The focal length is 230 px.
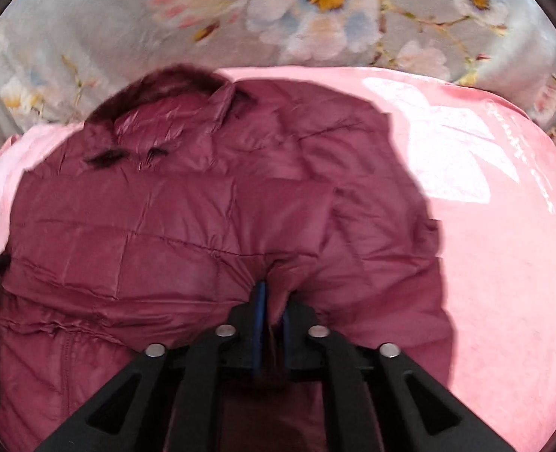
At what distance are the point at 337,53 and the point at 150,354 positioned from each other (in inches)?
17.63

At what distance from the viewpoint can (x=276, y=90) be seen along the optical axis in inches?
8.60

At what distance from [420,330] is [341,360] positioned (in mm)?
69

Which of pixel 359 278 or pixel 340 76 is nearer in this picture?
pixel 359 278

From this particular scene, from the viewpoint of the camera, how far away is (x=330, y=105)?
0.185 m

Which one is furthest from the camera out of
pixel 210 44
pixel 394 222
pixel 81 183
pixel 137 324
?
pixel 210 44

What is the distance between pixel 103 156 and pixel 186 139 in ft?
0.411

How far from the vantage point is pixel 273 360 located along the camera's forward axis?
9.1 cm

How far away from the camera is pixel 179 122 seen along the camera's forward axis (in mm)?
234

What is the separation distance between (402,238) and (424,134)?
0.559 feet

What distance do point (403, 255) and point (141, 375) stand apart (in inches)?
5.70

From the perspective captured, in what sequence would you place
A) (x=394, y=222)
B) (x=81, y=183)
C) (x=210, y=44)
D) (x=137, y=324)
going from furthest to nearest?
(x=210, y=44) > (x=81, y=183) > (x=394, y=222) > (x=137, y=324)

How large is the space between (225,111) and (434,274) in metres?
0.222

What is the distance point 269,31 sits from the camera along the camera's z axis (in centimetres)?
26.8

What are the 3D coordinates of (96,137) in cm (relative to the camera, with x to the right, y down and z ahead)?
(-24.0, -11.7, 21.7)

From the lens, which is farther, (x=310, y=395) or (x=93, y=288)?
(x=93, y=288)

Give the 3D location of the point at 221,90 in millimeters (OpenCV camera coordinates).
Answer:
(-56, -137, 199)

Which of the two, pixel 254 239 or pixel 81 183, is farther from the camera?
pixel 81 183

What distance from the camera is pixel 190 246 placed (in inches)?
5.06

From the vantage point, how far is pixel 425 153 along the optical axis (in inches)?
7.79

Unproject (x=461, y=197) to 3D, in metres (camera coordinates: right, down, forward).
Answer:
(0.176, -0.027, 0.167)

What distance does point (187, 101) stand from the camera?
24.9 centimetres

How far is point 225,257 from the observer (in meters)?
0.127
